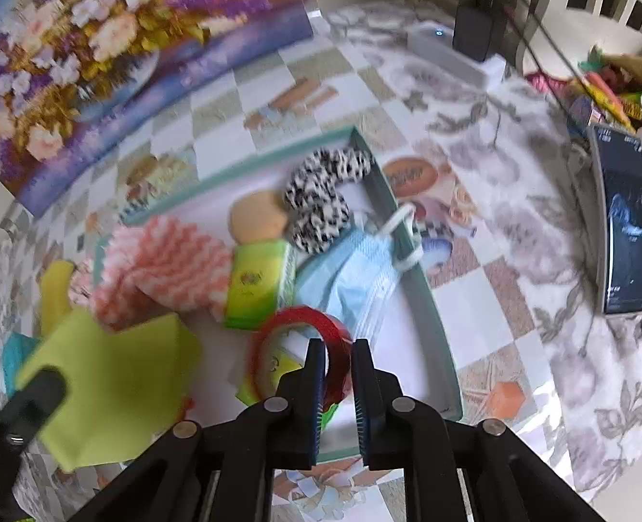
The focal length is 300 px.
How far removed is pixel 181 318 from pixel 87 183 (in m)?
0.318

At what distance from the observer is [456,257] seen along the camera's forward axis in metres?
0.207

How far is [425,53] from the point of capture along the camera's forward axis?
0.881 feet

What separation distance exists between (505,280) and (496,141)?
0.134 metres

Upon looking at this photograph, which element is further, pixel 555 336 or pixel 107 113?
pixel 107 113

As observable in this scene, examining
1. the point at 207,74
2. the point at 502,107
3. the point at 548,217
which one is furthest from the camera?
the point at 207,74

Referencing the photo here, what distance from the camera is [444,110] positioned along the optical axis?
0.247m

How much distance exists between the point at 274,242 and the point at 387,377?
13.7 cm

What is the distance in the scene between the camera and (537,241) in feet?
0.638

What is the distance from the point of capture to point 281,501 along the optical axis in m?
0.177

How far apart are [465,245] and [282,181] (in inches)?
6.37

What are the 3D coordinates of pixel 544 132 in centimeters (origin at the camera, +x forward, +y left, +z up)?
(22.0, -22.8, 13.5)

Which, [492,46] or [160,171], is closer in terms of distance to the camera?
[492,46]

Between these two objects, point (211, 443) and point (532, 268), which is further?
point (532, 268)

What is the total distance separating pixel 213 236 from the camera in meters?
0.248

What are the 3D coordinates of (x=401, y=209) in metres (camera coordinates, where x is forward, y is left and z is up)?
(0.190, -0.054, 0.035)

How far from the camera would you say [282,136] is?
274mm

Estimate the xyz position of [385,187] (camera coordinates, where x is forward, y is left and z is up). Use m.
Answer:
(0.207, -0.046, 0.054)

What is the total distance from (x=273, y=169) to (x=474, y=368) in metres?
0.228

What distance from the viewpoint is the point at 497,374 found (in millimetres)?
175

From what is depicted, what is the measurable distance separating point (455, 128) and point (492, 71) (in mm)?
93

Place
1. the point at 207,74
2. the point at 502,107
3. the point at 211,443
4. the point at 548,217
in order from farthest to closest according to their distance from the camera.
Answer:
the point at 207,74 > the point at 502,107 > the point at 548,217 > the point at 211,443

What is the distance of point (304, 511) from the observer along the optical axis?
171 mm
